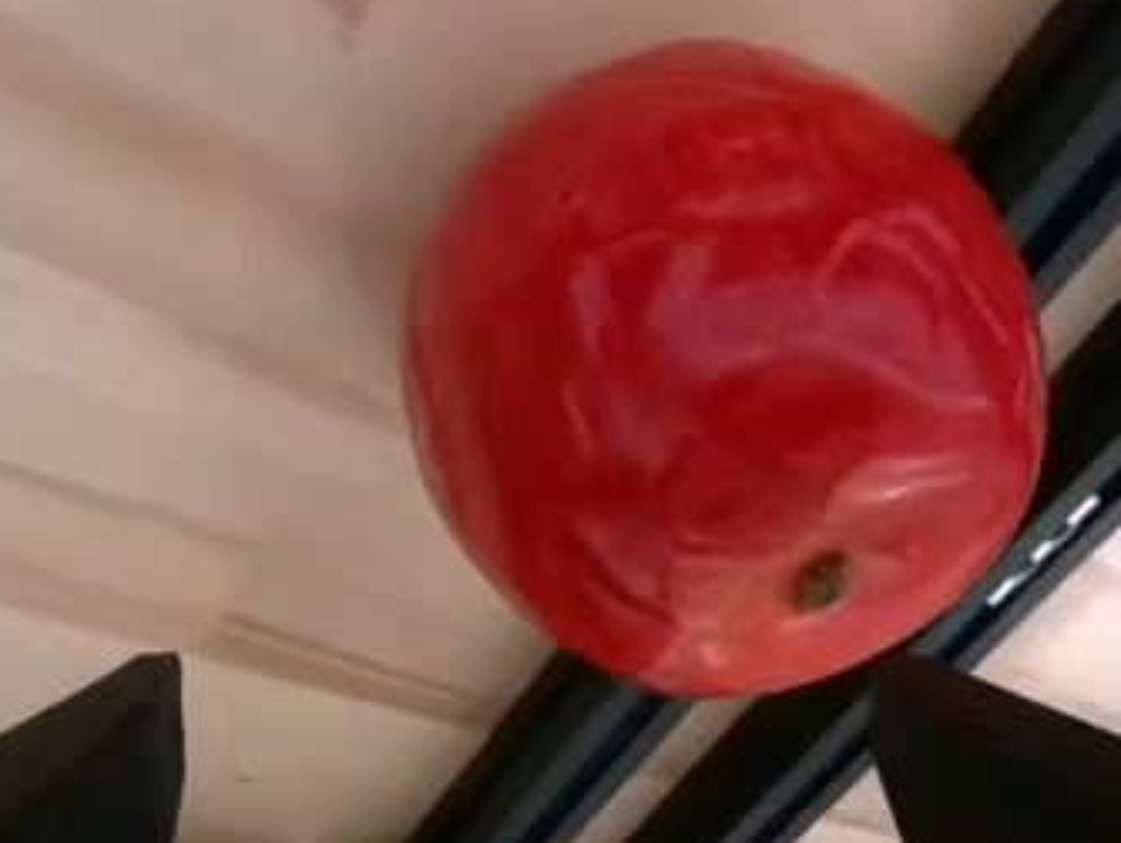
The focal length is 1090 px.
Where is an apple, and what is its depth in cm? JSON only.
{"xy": [726, 364], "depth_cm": 11.0}
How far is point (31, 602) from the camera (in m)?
0.186
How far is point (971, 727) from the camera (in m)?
0.089
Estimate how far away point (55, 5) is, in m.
0.132
